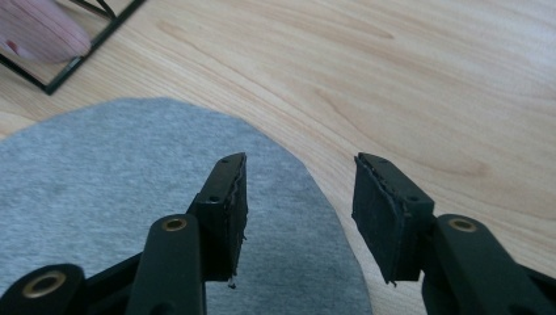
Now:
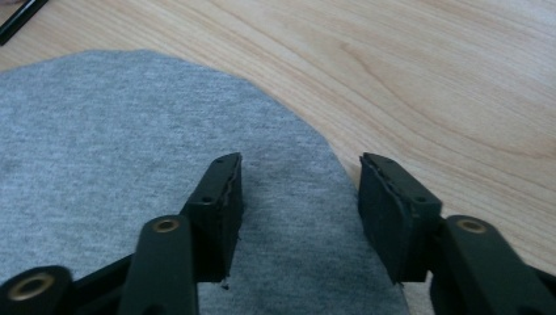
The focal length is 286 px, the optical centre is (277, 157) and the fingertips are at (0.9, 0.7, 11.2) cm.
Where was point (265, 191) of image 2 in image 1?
[257, 204]
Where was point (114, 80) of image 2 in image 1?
[140, 121]
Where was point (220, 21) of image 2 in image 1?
[222, 74]
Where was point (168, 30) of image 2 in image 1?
[180, 81]
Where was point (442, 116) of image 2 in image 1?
[394, 144]
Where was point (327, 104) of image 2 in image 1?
[305, 137]
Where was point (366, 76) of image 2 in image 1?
[335, 115]
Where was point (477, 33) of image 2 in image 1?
[420, 80]
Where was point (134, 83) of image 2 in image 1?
[156, 123]
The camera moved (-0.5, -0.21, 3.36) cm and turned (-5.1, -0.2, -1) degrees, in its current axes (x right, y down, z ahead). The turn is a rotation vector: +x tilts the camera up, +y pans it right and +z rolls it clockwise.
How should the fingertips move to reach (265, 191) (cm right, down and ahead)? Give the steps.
Match in image 1: (257, 204)
Lens distortion: small
Corrected for the turn = (257, 204) rotated by (5.1, 0.2, 1) degrees = (258, 178)
Parallax in y = 178 − 191 = -13 px
Pixels from centre = 178 − 157 = 21 px
Depth = (focal length × move down − pixels from centre × move ahead) / parallax = (286 × (-0.21) − 21 × 3.36) / (-13) = (-60.06 − 70.56) / (-13) = -130.62 / (-13) = 10.0 cm
Right of the camera = (x − centre x) × depth / focal length = (265 − 277) × 10.0 / 286 = -0.4 cm
Down from the camera = (y − centre y) × depth / focal length = (191 − 157) × 10.0 / 286 = 1.2 cm
From the fingertips = (right, down, depth) − fingertips = (-0.4, 1.2, 10.0) − (0.9, 0.7, 11.2) = (-1.3, 0.5, -1.2) cm
Between the fingers? yes
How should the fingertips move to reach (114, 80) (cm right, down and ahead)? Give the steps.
Match in image 1: (140, 121)
Lens distortion: small
Corrected for the turn = (140, 121) rotated by (5.1, 0.2, 1) degrees = (140, 92)
Parallax in x = 140 − 114 = 26 px
Pixels from centre = 140 − 277 = -137 px
Depth = (focal length × move right − pixels from centre × move ahead) / parallax = (286 × (-0.5) − (-137) × 3.36) / 26 = (-143 − (-460.32)) / 26 = 317.32 / 26 = 12.2 cm
Right of the camera = (x − centre x) × depth / focal length = (114 − 277) × 12.2 / 286 = -7.0 cm
Down from the camera = (y − centre y) × depth / focal length = (80 − 157) × 12.2 / 286 = -3.3 cm
From the fingertips = (right, down, depth) − fingertips = (-7.0, -3.3, 12.2) − (0.9, 0.7, 11.2) = (-7.9, -4.0, 1.0) cm
Between the fingers? no
